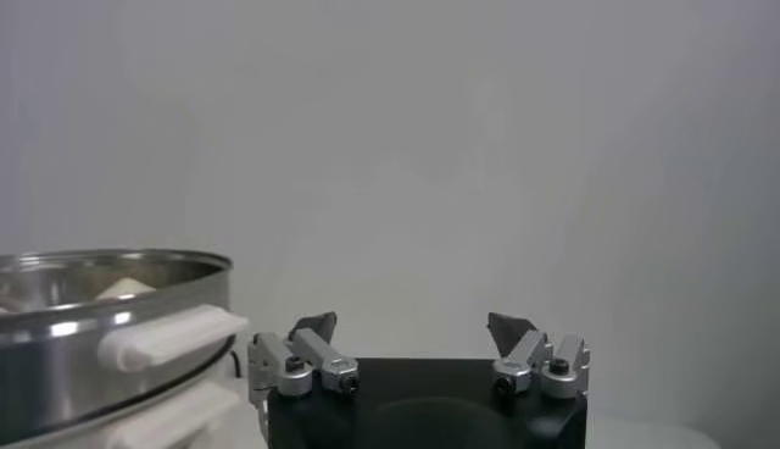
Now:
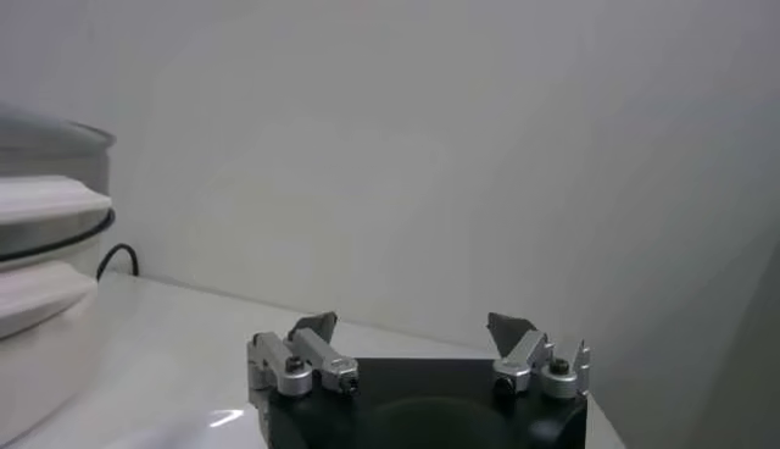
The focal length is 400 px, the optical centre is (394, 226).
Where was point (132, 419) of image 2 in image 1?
out of view
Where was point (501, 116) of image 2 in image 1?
[564, 177]
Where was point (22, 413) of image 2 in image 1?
out of view
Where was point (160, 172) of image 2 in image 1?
[253, 278]
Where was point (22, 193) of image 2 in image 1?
[187, 328]
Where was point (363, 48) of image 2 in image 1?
[423, 139]
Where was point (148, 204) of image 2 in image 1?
[245, 308]
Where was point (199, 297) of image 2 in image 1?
hidden
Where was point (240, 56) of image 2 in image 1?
[314, 165]
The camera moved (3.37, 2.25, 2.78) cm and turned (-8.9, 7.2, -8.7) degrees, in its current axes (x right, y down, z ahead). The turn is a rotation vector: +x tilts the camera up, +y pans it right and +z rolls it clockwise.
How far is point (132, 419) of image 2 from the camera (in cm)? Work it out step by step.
Same point in image 1: out of view, so can't triangulate
Depth by eye: about 33.9 cm
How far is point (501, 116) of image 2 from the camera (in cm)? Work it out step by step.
Same point in image 1: (564, 177)
Lens distortion: small
With the camera's turn undone = (564, 177) rotated by (8.9, -7.2, 8.7) degrees = (521, 139)
Parallax in y = 139 - 116 = 23 px
Pixels from centre = 139 - 226 = -87 px
Depth = (focal length * move down - pixels from centre * move ahead) / parallax = (400 * 2.25 - (-87) * 2.78) / 23 = (900 - (-241.86)) / 23 = 1141.86 / 23 = 49.6 cm
